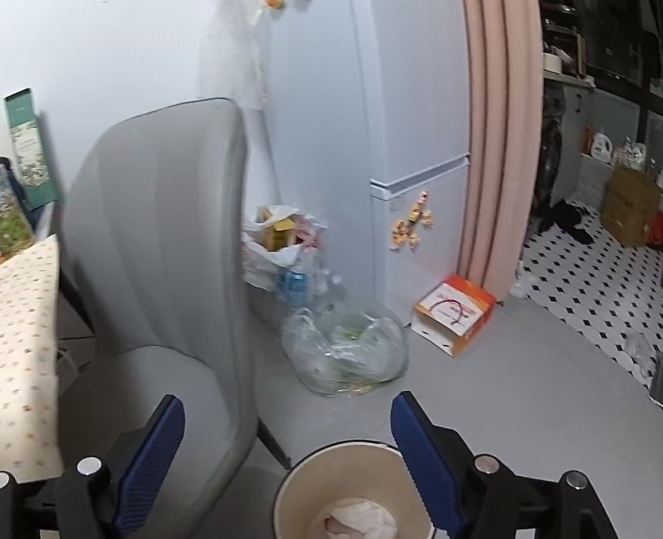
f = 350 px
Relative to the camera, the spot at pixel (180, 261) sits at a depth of 50.7 centimeters.
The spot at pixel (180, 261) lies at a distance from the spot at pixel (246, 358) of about 19.4 centimeters.
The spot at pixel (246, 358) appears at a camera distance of 44.0 centimeters.
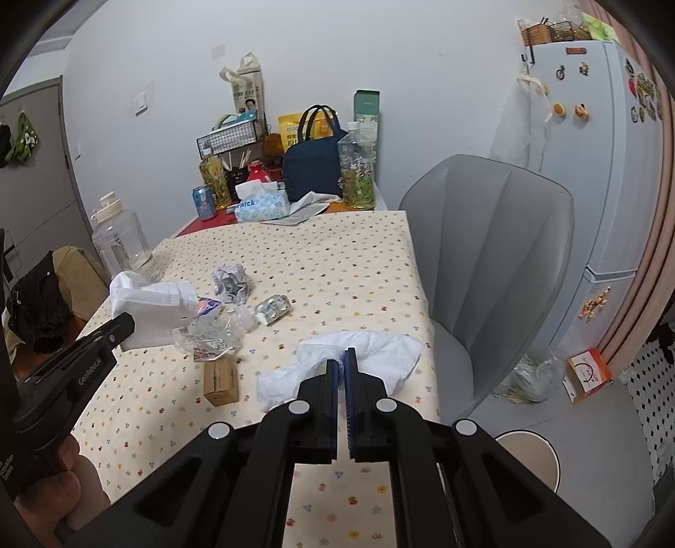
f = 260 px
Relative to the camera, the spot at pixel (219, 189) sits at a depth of 80.9 centimeters.
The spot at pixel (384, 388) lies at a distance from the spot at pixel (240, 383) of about 22.8 centimeters.
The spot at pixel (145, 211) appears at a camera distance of 109.8 centimeters.
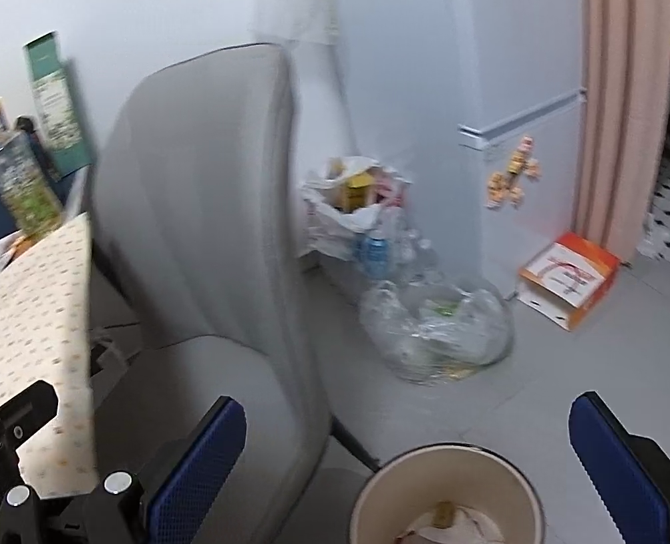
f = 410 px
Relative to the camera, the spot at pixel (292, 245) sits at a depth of 41.0 centimeters.
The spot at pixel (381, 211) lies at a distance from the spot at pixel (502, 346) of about 46.3 centimeters.
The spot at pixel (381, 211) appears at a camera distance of 106.9 centimeters.
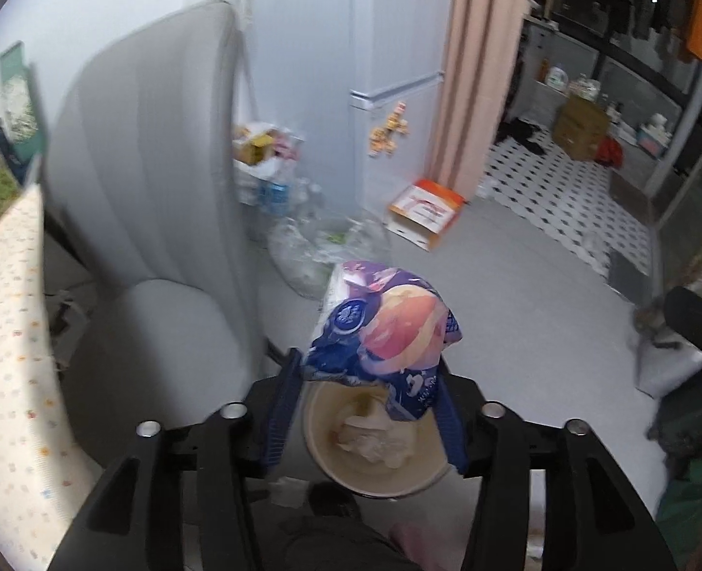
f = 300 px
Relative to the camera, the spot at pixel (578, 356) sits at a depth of 85.6 centimeters.
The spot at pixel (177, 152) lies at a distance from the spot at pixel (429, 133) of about 99.4 centimeters.
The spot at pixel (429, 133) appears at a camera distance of 103.3 centimeters.
